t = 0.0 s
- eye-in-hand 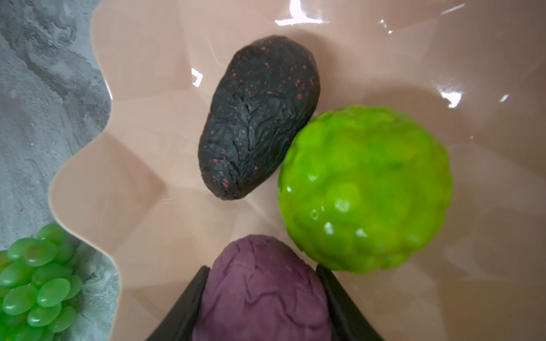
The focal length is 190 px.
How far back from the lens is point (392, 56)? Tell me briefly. It's roughly 4.0 inches from the lens.
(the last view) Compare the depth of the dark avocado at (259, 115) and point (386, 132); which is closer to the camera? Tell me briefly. point (386, 132)
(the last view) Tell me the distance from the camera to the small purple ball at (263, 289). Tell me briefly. Roughly 2.5 inches.
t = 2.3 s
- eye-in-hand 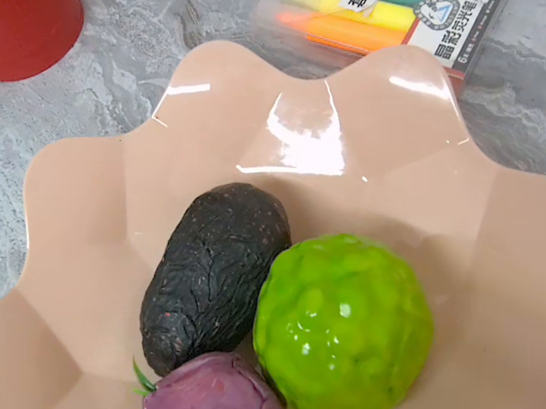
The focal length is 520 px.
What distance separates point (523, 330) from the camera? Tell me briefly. Approximately 8.0 inches.
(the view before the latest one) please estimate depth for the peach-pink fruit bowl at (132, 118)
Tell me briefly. Estimated at 4.8 inches.
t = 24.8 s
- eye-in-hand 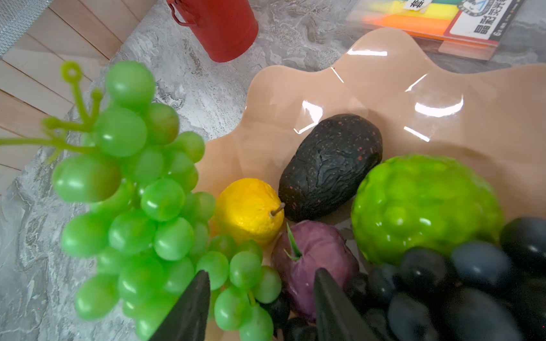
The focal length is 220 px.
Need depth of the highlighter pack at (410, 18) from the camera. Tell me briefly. Depth: 8.6 inches.
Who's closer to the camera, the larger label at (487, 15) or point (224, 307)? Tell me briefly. That would be point (224, 307).
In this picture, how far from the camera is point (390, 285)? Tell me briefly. That's 4.0 inches.
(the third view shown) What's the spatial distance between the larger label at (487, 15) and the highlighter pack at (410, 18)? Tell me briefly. I get 2.2 inches.
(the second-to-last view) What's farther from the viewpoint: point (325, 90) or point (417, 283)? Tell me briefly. Point (325, 90) is further away.
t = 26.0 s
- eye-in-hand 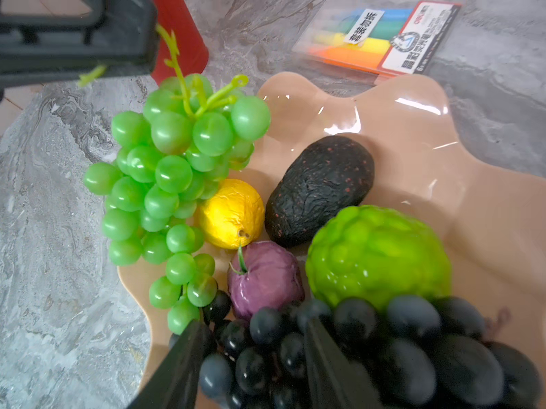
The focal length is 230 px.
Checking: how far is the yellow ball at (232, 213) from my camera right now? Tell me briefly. I'd estimate 5.6 inches.
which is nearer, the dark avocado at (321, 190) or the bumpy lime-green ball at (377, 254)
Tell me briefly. The bumpy lime-green ball is closer to the camera.
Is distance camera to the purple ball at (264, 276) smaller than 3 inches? No
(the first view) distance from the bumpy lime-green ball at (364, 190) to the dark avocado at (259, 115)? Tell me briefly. Somewhere around 2.1 inches.
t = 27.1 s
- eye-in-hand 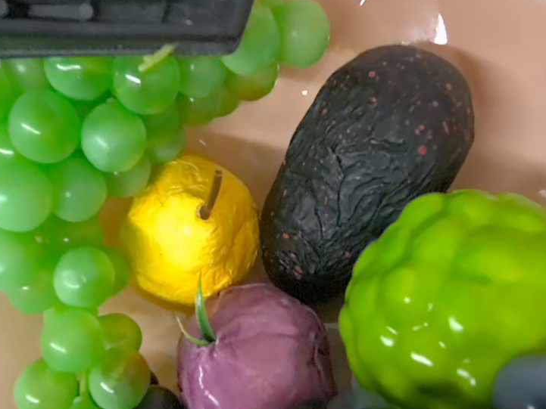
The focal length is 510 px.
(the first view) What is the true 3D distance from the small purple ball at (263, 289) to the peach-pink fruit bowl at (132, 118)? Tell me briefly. roughly 4.8 inches
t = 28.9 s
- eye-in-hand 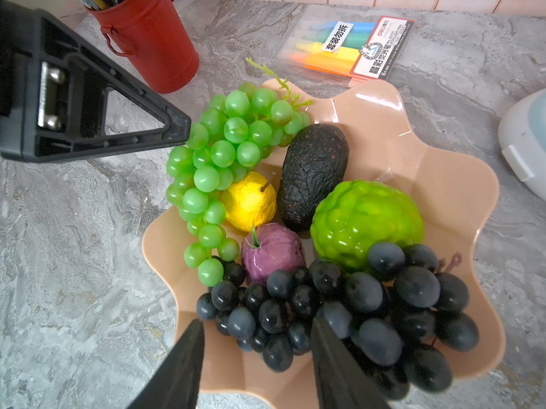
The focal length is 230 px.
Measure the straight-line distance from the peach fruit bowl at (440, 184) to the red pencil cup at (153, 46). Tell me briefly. Straight line: 13.5 inches.
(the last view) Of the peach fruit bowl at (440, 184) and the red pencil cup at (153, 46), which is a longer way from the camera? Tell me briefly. The red pencil cup is more distant.
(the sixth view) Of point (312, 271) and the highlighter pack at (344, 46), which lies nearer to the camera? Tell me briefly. That's point (312, 271).
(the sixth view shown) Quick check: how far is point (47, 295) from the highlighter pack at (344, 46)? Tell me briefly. Close to 18.2 inches.
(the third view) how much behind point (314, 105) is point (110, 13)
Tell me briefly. It's 11.5 inches deeper.
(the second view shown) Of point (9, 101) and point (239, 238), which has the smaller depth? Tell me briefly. Point (239, 238) is closer.
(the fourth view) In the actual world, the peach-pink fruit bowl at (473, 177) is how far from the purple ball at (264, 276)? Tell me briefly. Straight line: 5.1 inches.
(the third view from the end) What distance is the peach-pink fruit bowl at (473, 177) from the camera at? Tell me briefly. Roughly 5.5 inches from the viewpoint.
